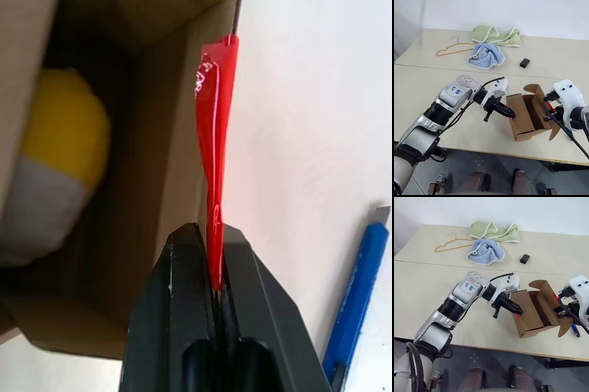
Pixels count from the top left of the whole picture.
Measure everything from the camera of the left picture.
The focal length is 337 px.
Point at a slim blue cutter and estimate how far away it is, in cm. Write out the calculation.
Position in the image: (356, 289)
Opposite edges: (343, 297), (367, 305)
Apparent span = √((367 − 343)² + (305 − 297)²) = 25 px
True span ≈ 1.4 cm
Depth = focal length × true span ÷ apparent span = 337 × 1.4 ÷ 25 = 18.9 cm
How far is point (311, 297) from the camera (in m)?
0.19
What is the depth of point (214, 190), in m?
0.07
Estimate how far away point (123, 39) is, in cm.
16.2
